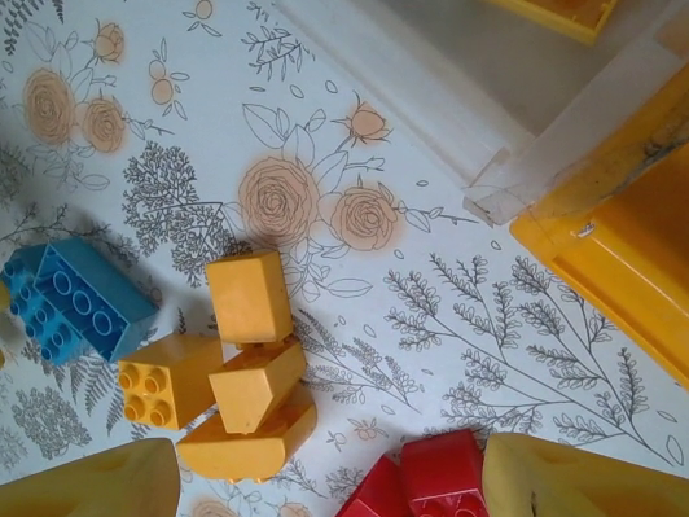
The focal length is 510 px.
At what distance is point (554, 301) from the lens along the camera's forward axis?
0.614ft

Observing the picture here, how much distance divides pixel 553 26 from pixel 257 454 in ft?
0.64

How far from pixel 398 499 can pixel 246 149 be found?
16.3 centimetres

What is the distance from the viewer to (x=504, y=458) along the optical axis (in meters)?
0.09

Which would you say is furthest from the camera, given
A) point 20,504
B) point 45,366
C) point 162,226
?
point 45,366

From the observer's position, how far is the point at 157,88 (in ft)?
0.77

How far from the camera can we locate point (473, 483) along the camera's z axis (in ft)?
0.64

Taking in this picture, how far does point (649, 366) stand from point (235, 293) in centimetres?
16.3

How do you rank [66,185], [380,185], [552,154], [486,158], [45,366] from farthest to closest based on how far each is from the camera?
[45,366] > [66,185] > [380,185] > [486,158] > [552,154]

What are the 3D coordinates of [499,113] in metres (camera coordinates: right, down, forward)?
(0.043, -0.040, 0.143)

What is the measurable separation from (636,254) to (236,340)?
162 mm

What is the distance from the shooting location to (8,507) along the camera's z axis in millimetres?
66

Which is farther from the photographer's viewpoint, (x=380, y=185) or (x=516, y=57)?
(x=380, y=185)

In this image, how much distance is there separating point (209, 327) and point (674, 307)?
19.7cm

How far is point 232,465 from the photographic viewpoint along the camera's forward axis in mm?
225

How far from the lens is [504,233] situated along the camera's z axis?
0.620 feet

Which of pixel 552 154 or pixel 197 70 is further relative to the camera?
pixel 197 70

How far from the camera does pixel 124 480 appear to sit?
0.236 feet

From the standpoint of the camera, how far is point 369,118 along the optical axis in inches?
7.85

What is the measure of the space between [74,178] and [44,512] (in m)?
0.24

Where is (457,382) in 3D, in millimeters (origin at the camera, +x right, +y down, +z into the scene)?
(46, 51, 208)

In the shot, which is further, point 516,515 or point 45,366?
point 45,366

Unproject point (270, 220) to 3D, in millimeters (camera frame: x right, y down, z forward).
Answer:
(-34, -17, 227)
